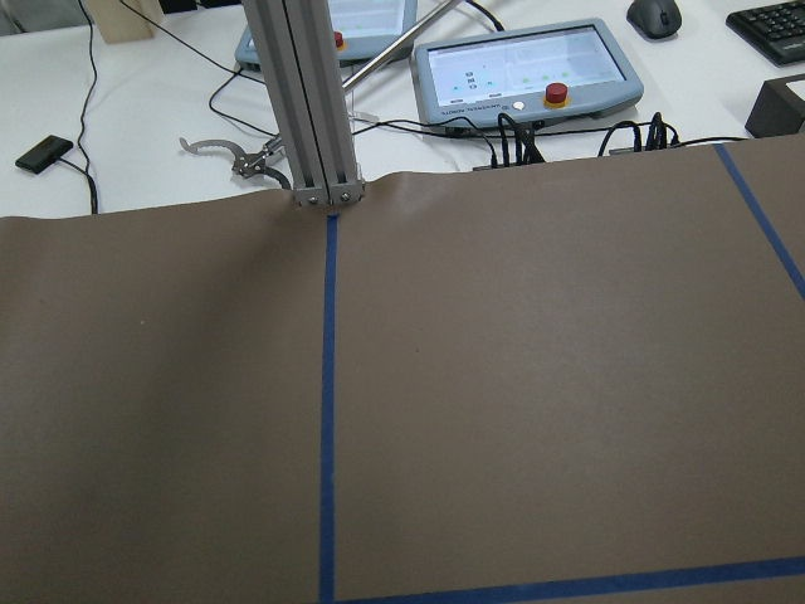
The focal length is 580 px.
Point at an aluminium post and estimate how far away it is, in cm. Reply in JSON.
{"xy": [310, 101], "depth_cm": 50.0}
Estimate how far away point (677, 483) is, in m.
0.40
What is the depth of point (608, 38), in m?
0.87
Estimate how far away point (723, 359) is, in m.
0.45
